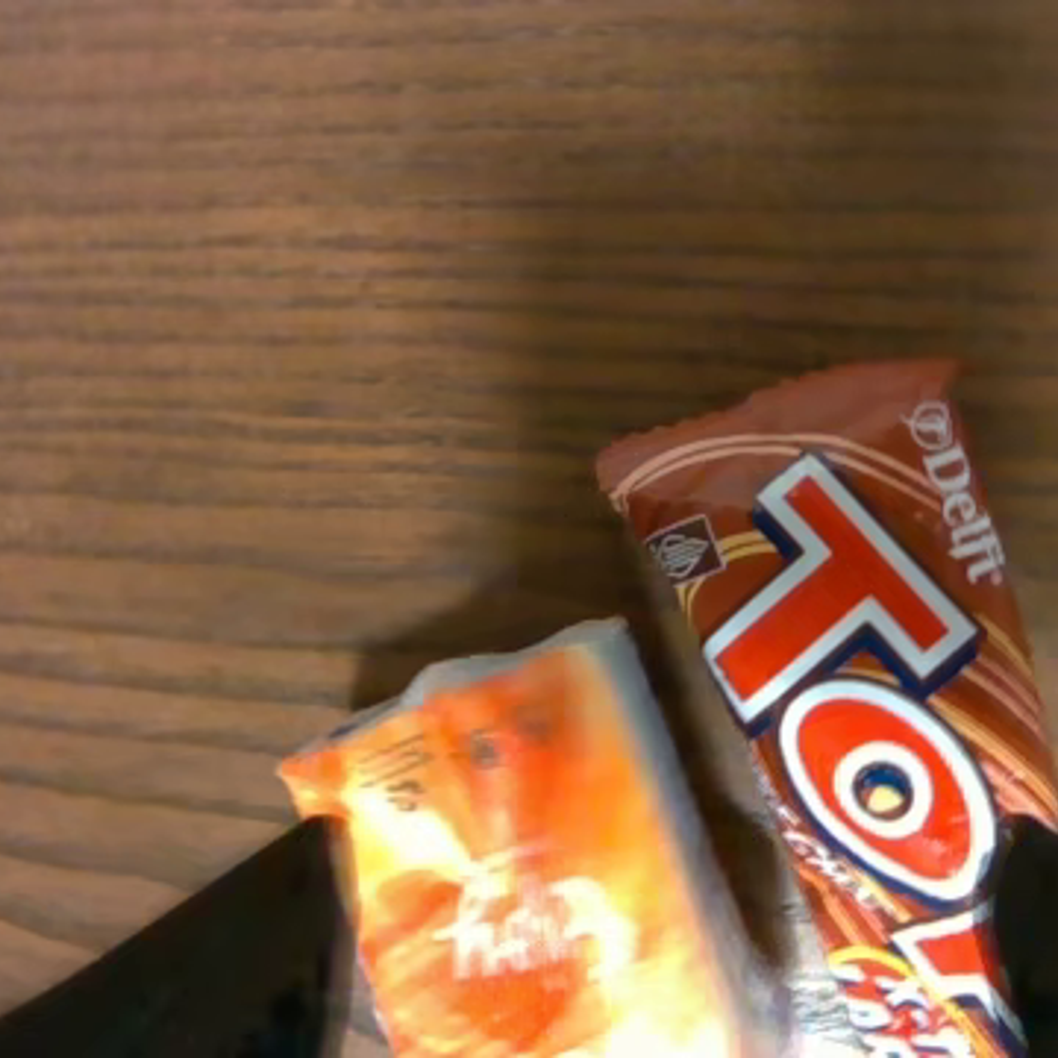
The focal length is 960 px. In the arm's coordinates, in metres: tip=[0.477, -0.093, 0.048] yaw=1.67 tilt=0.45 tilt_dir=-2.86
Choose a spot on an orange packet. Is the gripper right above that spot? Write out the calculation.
Orange packet: pixel (536, 897)
Where the gripper would land: (675, 790)
Offset right in the image ≈ -0.018 m
Offset up in the image ≈ -0.014 m
Image right, in the arm's axes = (cos(yaw), sin(yaw)) = (cos(1.67), sin(1.67)) = (-0.099, 0.995)
Image up, in the arm's axes = (-sin(yaw), cos(yaw)) = (-0.995, -0.099)
Move = offset right × image right + offset up × image up = -0.018 × (-0.099, 0.995) + (-0.014) × (-0.995, -0.099) = (0.016, -0.017) m
Goal = tip + move = (0.477, -0.093) + (0.016, -0.017) = (0.493, -0.110) m
Length of the move = √(0.016² + (-0.017)²) = 0.023 m
Lined up (within 0.02 m)? 0.023 ≥ 0.02, so no
